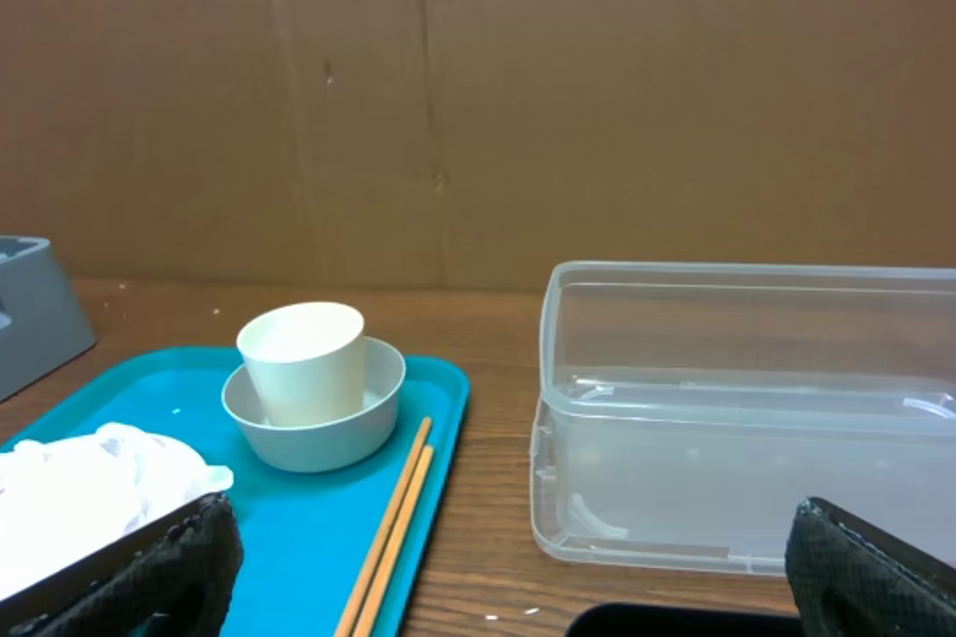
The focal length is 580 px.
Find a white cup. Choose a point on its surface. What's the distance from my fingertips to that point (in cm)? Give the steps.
Where the fingertips would meet: pixel (508, 526), depth ≈ 9.5 cm
White cup: pixel (300, 344), depth ≈ 34.9 cm
Ahead = object depth - fingertip depth = 34.9 - 9.5 = 25.4 cm
Right of the fingertips ≈ -12.7 cm
Down from the fingertips ≈ -1.8 cm
Total distance = √(ahead² + right² + down²) = √(25.4² + (-12.7)² + (-1.8)²) = 28.5 cm
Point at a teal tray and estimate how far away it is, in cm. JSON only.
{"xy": [308, 514], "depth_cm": 34.2}
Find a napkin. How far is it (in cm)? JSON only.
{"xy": [52, 498], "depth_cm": 30.1}
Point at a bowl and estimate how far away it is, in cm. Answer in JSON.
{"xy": [328, 445], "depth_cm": 35.0}
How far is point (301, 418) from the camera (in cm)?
34.8
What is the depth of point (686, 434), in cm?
26.3
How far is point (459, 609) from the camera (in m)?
0.286
